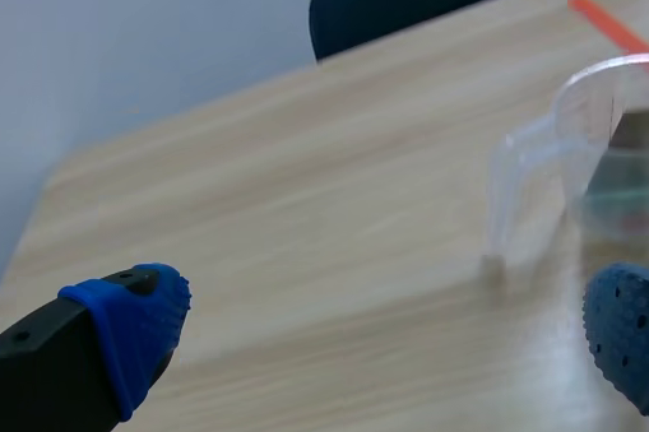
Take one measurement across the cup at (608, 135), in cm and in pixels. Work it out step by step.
True size ≈ 11.5 cm
Edge pixels: (601, 62), (620, 239)
Size in the image = √((620 - 601)² + (239 - 62)²) = 178 px
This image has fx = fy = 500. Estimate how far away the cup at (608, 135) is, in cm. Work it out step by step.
Depth = focal length × true size / size in the image = 500 × 11.5 / 178 = 32.3 cm
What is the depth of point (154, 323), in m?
0.098
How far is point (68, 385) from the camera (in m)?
0.079
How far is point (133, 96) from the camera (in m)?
0.682
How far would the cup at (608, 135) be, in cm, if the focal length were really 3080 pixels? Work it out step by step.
Depth = focal length × true size / size in the image = 3080 × 11.5 / 178 = 199.0 cm
